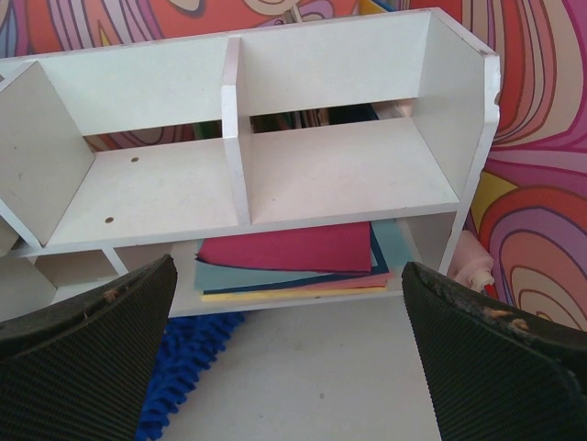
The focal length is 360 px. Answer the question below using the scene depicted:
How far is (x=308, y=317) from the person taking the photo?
527 millimetres

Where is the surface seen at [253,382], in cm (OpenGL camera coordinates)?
(-5.0, -20.4, -46.8)

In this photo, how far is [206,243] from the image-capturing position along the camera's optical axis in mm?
446

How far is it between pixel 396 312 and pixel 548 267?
0.196 m

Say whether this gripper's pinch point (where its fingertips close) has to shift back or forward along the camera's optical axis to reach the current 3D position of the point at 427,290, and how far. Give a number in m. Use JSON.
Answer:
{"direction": "back", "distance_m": 0.026}

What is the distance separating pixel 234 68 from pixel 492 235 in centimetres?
40.7

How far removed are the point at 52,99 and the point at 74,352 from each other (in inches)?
14.07

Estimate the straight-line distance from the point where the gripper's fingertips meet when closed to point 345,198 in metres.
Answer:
0.190

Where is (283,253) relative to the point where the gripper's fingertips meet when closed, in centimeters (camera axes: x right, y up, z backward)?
(-0.8, -1.6, -27.7)

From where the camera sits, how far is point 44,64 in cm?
33.8

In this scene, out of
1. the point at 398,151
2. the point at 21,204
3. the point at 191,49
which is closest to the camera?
the point at 21,204

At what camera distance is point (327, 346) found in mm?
493

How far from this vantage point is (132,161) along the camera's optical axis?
1.312 ft

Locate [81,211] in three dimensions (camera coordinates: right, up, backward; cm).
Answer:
(-20.4, 1.2, -34.9)

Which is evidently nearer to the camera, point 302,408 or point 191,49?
point 191,49

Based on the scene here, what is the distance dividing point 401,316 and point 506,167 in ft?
0.785

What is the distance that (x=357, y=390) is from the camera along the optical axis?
45.1cm

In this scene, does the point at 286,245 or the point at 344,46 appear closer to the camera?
the point at 344,46

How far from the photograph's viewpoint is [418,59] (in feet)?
1.166

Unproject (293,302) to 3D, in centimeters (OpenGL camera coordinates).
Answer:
(0.2, -8.7, -40.7)

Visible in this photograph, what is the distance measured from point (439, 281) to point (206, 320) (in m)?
0.355

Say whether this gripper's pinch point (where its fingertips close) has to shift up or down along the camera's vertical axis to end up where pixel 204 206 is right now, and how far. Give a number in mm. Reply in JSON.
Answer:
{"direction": "up", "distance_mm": 34}

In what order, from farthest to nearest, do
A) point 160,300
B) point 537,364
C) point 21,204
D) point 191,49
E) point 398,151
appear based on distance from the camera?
1. point 398,151
2. point 191,49
3. point 21,204
4. point 160,300
5. point 537,364

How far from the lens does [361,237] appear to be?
430mm

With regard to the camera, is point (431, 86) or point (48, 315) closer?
point (48, 315)

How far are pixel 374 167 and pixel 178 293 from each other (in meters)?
0.262

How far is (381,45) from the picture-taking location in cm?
34.4
